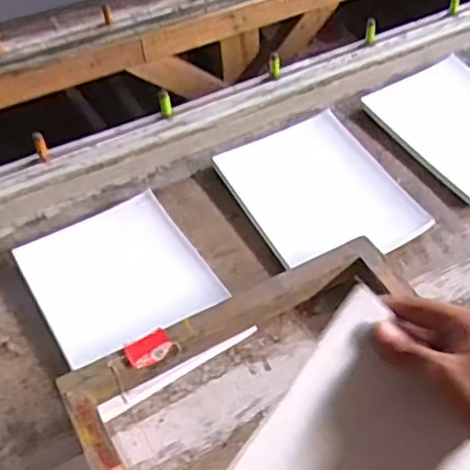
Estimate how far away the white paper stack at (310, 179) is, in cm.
92.0
